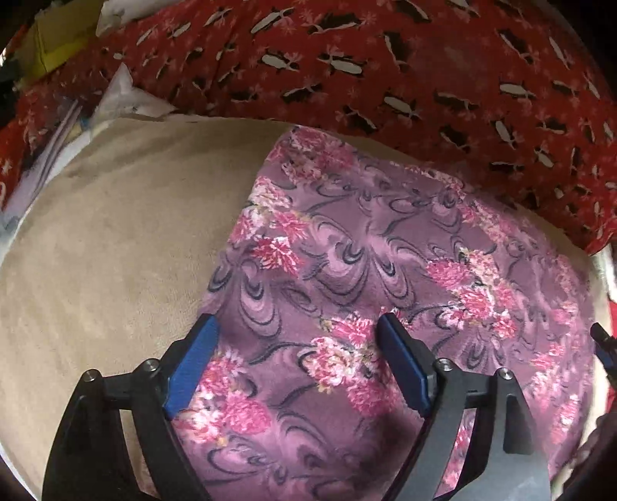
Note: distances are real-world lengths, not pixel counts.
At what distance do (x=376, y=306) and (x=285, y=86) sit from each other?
0.287 meters

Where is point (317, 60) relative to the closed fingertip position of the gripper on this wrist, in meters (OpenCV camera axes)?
(0.021, -0.268, 0.086)

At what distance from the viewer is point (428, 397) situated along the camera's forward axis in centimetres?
6.4

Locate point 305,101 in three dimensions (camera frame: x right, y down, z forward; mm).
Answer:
(7, -199, 268)

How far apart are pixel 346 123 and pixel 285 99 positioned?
88 mm

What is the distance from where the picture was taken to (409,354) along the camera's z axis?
8.5 cm

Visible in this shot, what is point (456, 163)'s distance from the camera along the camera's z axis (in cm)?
25.7

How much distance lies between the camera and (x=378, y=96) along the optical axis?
0.762ft

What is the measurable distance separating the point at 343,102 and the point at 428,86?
0.366ft

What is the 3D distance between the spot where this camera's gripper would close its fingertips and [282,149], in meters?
0.125

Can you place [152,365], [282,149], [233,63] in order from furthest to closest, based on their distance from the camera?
[233,63]
[282,149]
[152,365]

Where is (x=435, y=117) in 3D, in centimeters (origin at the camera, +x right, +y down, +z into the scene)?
(16.7, -16.8, 22.4)

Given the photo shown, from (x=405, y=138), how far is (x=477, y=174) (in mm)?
119

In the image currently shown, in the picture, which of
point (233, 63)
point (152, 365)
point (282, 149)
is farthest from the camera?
point (233, 63)

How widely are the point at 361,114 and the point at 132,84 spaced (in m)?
0.398

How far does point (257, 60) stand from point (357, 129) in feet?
0.543

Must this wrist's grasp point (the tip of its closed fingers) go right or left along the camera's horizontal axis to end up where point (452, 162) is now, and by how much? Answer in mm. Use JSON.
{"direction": "right", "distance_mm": 208}

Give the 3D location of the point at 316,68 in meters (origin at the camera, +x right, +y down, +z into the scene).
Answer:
(0.020, -0.226, 0.226)

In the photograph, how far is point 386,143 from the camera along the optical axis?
0.909 ft

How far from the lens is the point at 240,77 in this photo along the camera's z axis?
0.255m

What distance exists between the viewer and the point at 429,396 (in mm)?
64

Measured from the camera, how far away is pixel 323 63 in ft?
0.716

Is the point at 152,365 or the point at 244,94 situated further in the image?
the point at 244,94

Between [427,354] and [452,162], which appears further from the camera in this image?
[452,162]

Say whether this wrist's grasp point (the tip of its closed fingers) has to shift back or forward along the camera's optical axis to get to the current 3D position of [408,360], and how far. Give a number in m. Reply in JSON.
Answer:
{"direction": "back", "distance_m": 0.047}

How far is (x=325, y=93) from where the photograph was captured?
0.823 feet
